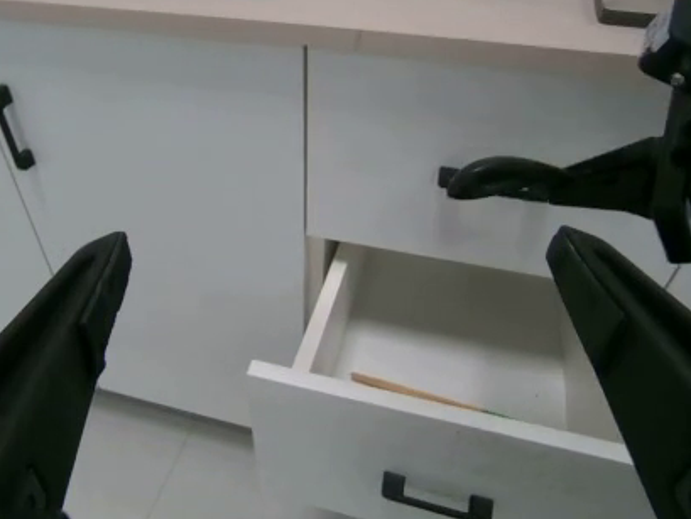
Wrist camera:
* **pixel (359, 60) camera range:** 49 centimetres
* **the drawer seen at (441, 462) or pixel (151, 318) in front:** The drawer seen at (441, 462)
* **further back: pixel (482, 29) or pixel (359, 169):** Pixel (359, 169)
* **pixel (144, 308) to pixel (473, 225) depth separation:** 19 centimetres
* **pixel (24, 283) camera range:** 79 centimetres
